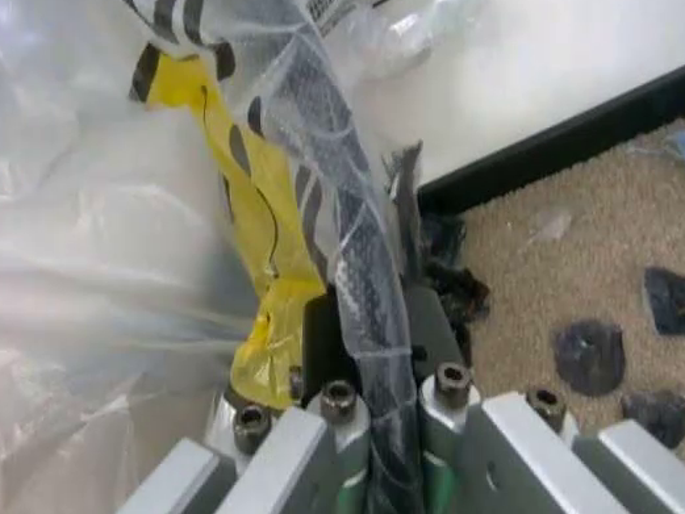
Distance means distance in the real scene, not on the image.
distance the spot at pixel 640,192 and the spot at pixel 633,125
about 63 millimeters
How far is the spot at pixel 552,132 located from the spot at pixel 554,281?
about 132 millimeters
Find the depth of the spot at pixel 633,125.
about 504 millimeters
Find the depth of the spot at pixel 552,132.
about 505 millimeters
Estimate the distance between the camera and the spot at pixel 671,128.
about 501 millimeters
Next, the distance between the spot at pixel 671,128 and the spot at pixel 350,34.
about 377 millimeters
